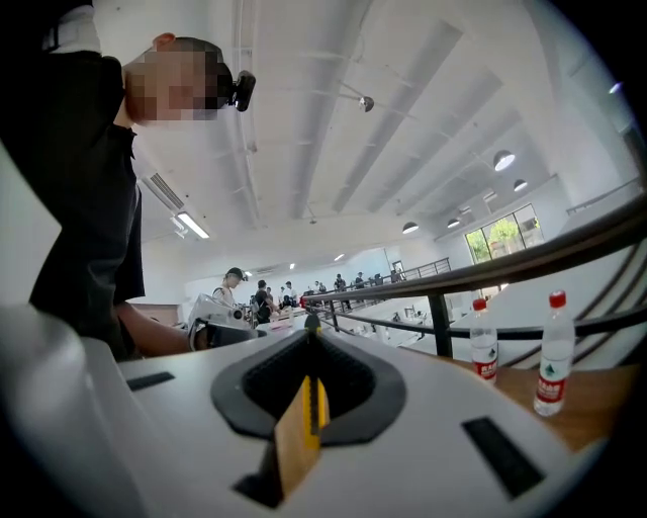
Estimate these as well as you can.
> distance from pixel (446,317) to pixel (361,207) (cm)? Reply in plain English.
Around 508 centimetres, point to point.
> How far from the camera would you say pixel (289,178) is (cm)? Reply in plain English.
Maybe 315 centimetres.
> What is the depth value of pixel (446,317) (cm)? Reply in plain English.
Roughly 48 centimetres from the viewpoint.
> What's the distance to pixel (381,125) from the camera position (cm)? Reply in plain English.
Roughly 232 centimetres.
> Need depth of pixel (361,207) from the camera. (in cm) Reply in plain English.
505 centimetres or so.
> Am I right that pixel (366,139) is closer to the camera than pixel (328,199), or not? Write 1 for yes and 0 for no.
1
